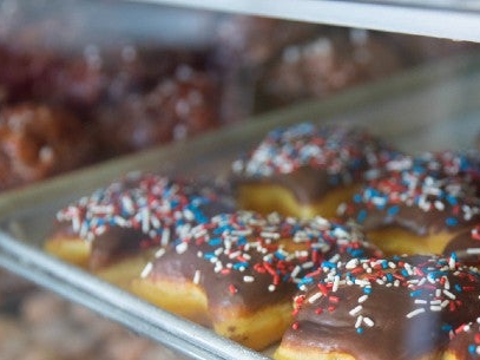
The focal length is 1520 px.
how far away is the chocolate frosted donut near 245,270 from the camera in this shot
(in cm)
60.4 centimetres.
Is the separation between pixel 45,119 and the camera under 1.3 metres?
Yes.
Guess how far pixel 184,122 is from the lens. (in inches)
33.4 inches.
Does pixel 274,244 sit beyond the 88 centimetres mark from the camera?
No.
